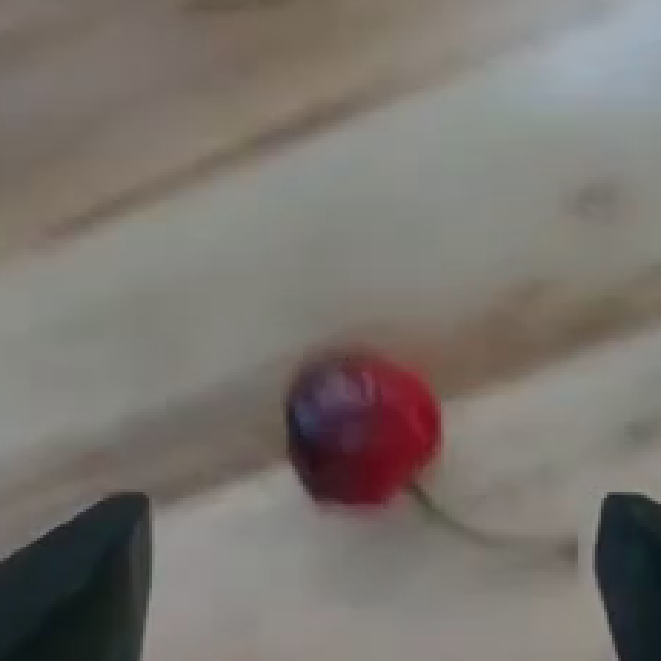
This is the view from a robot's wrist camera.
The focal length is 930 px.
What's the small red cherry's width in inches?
0.8
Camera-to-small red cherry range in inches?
4.8
